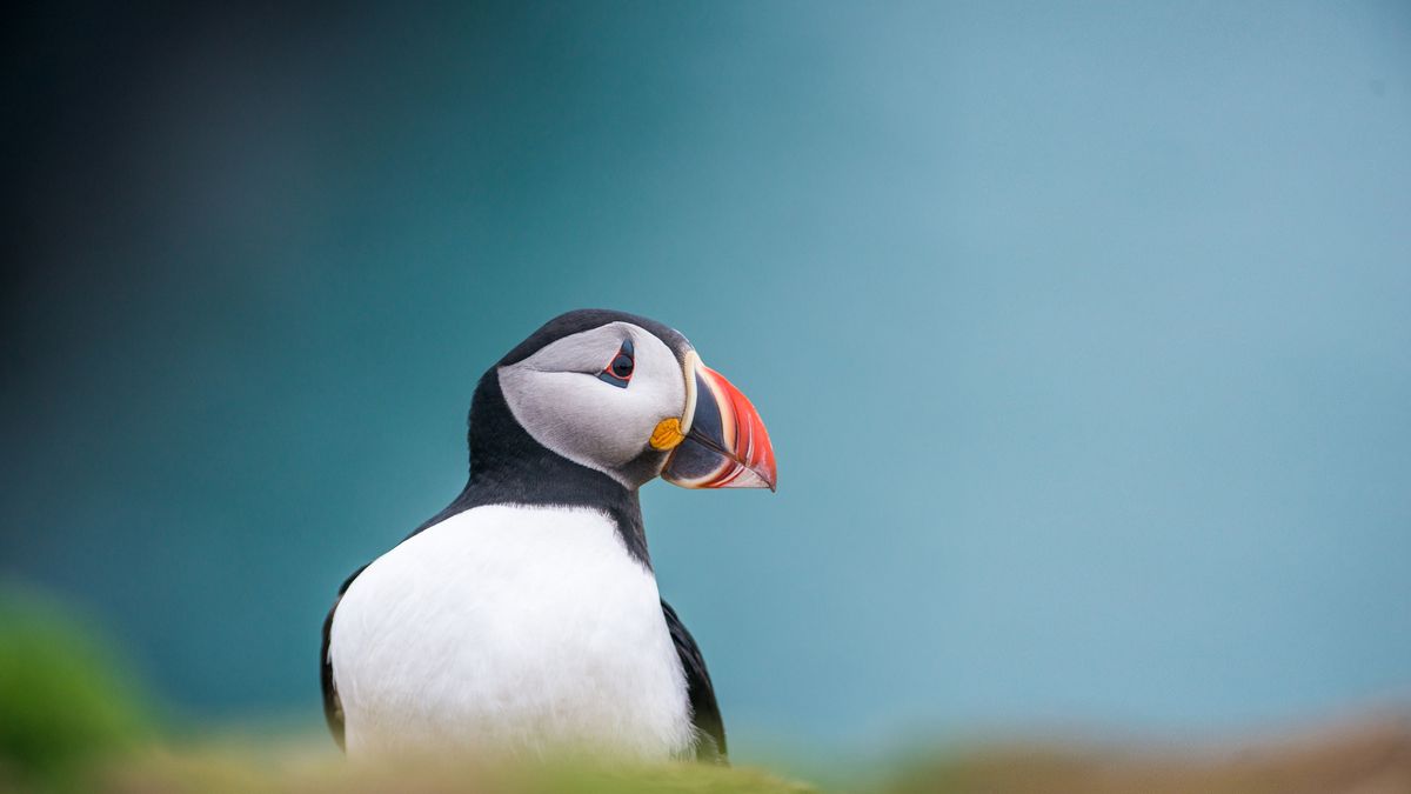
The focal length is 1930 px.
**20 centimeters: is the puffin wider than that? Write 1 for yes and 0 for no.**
0

